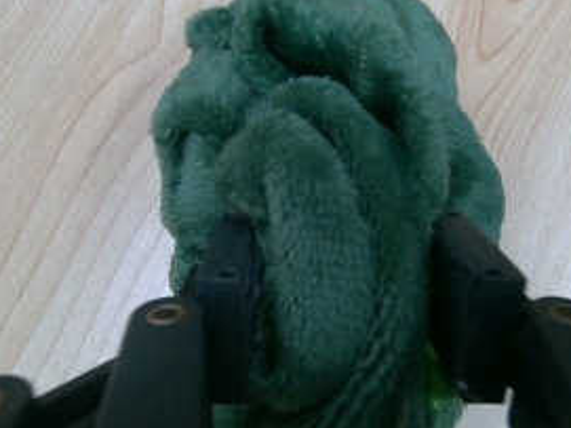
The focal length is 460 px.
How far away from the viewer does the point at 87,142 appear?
0.561 feet

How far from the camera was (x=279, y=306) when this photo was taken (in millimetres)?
80

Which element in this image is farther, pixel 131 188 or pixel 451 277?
pixel 131 188

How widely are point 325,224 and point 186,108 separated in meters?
0.042

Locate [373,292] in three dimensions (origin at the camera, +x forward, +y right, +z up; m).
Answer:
(0.081, 0.016, -0.014)

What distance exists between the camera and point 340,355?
3.04 inches

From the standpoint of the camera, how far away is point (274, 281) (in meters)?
0.081

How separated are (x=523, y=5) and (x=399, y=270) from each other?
0.497 ft

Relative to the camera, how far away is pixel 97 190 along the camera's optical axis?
169 mm

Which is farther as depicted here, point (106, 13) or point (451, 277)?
point (106, 13)

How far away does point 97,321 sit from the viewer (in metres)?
0.163

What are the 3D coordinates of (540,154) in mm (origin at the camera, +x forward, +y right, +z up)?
(170, 96, 22)

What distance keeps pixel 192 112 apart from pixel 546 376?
0.264 ft

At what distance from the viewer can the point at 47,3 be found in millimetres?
178

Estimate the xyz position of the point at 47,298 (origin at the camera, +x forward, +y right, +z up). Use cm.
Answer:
(16.4, -8.5, -3.0)

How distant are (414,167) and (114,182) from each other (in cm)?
11.9

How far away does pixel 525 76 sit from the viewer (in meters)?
0.174

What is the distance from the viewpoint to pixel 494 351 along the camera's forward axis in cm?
7.5

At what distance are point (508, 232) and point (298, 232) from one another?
0.118 metres

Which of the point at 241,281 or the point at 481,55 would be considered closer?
the point at 241,281

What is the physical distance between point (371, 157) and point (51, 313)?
0.443 feet
